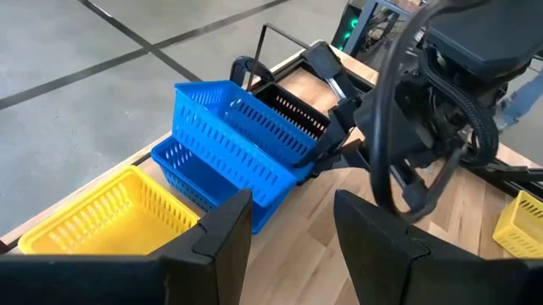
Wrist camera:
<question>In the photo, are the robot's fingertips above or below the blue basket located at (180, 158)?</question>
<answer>Below.</answer>
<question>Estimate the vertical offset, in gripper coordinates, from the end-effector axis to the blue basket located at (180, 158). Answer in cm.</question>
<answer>Down by 8.1 centimeters.</answer>
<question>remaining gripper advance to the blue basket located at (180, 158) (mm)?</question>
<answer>268 millimeters.</answer>
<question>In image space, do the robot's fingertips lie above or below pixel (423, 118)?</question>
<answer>Below.</answer>
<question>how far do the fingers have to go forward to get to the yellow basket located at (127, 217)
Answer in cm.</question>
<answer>18.3 centimeters.</answer>
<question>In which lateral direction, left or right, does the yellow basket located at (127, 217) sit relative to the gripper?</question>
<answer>Left.</answer>
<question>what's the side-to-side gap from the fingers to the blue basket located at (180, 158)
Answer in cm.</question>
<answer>Left by 14.3 centimeters.</answer>
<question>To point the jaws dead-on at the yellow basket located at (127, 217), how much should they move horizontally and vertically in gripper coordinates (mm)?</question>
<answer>Left by 184 millimeters, then down by 125 millimeters.</answer>
